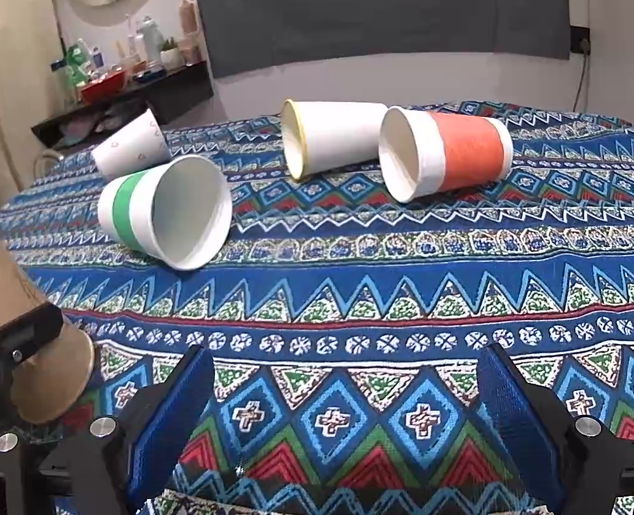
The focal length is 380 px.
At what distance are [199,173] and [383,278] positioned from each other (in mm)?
143

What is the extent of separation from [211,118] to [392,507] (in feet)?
4.439

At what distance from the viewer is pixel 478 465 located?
0.387 ft

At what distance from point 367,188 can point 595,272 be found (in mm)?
190

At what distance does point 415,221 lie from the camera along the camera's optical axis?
0.832 feet

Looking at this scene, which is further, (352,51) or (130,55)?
(130,55)

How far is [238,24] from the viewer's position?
3.389 feet

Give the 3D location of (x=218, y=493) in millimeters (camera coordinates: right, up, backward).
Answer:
(-40, -93, -125)

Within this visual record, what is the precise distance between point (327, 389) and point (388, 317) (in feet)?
0.169

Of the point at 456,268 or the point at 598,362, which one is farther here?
the point at 456,268

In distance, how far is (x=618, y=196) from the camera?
0.804 feet

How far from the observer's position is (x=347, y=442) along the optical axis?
0.139 metres

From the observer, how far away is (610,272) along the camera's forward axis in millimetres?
181

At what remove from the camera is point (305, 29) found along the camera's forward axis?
100.2 cm

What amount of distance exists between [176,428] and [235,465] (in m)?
0.064

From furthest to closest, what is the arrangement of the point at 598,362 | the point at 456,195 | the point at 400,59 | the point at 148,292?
the point at 400,59 > the point at 456,195 > the point at 148,292 > the point at 598,362

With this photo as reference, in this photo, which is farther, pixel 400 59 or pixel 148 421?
pixel 400 59

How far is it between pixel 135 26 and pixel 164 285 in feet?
4.321

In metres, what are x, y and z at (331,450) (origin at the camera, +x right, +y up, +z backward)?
(0.005, -0.077, -0.137)

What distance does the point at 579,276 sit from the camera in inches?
7.18

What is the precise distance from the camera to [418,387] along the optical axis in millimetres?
154

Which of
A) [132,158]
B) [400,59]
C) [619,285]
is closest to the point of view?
[619,285]

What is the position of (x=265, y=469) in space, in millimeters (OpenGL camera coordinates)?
(-22, -84, -133)
